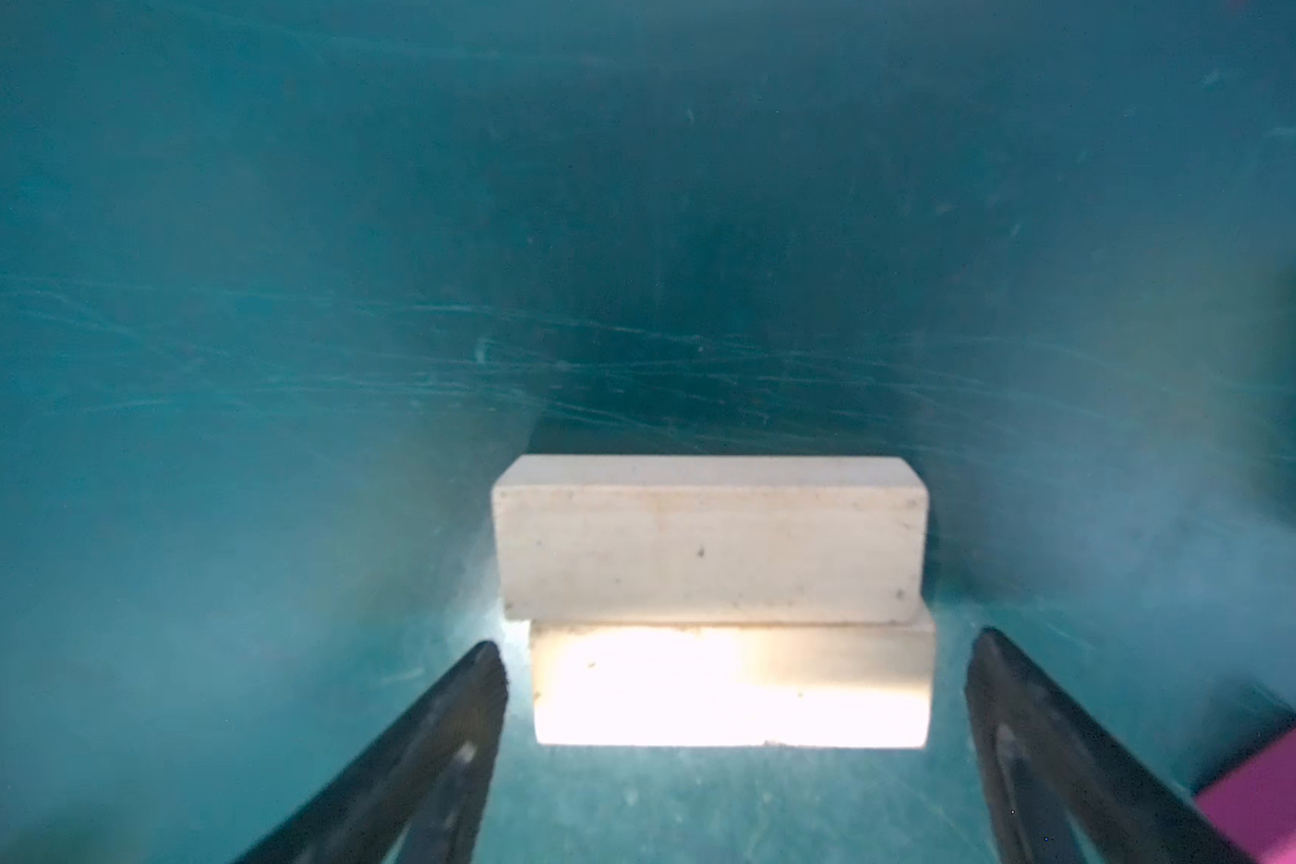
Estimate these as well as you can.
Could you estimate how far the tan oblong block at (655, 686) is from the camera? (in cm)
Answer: 9.4
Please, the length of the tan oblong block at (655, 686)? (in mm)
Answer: 74
